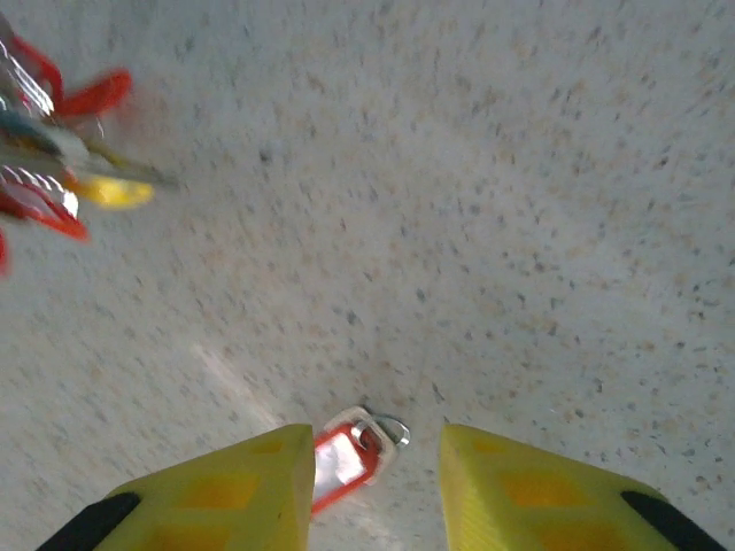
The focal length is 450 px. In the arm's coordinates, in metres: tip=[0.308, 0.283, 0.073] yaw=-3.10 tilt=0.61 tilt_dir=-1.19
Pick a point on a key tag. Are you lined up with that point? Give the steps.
Key tag: at (353, 450)
Where the gripper would land if it went straight down: (418, 399)
Error right in the picture ~ -0.023 m
Error up in the picture ~ -0.018 m
Picture right, in the arm's axes = (cos(yaw), sin(yaw)) = (cos(-3.10), sin(-3.10)) = (-0.999, -0.042)
Picture up, in the arm's axes = (-sin(yaw), cos(yaw)) = (0.042, -0.999)
Move = error right * picture right + error up * picture up = -0.023 * (-0.999, -0.042) + (-0.018) * (0.042, -0.999) = (0.022, 0.019) m
Goal = tip + move = (0.308, 0.283) + (0.022, 0.019) = (0.330, 0.302) m
Length of the move = sqrt(0.022**2 + 0.019**2) = 0.029 m
Lined up (within 0.02 m)? 0.029 >= 0.02, so no
